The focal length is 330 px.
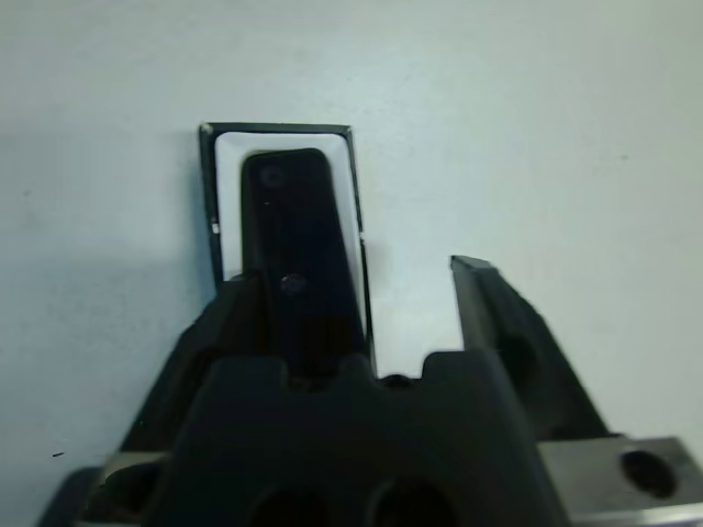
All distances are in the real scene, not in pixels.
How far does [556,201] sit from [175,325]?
0.645 ft

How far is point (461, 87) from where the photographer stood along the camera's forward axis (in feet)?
0.517

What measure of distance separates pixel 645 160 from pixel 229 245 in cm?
25.8

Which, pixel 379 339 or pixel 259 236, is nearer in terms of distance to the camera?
pixel 259 236

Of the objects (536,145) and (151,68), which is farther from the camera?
(536,145)

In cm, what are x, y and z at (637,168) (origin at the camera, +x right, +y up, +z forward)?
(17.6, 7.3, 20.6)

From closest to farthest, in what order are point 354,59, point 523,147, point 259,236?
1. point 259,236
2. point 354,59
3. point 523,147

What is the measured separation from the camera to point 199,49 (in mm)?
118

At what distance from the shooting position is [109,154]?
0.360 ft

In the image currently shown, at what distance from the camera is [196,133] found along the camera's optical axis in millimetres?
119

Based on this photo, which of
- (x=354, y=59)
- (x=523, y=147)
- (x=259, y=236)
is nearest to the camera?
(x=259, y=236)

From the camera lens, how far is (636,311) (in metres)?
0.210

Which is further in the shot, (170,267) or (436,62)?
(436,62)

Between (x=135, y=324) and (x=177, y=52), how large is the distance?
3.87 inches

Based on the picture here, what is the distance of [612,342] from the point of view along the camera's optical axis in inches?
7.97

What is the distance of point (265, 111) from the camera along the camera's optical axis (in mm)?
127

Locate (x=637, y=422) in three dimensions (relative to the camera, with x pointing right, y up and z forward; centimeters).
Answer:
(18.4, -9.4, 21.5)

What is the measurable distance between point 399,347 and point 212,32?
14.6cm

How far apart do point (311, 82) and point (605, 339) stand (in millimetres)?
218

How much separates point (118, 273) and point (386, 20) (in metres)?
0.150

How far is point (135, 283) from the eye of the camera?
0.373ft

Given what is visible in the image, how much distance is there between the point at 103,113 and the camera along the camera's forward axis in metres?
0.109

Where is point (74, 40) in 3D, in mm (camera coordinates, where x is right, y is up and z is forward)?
(-97, 81, 104)
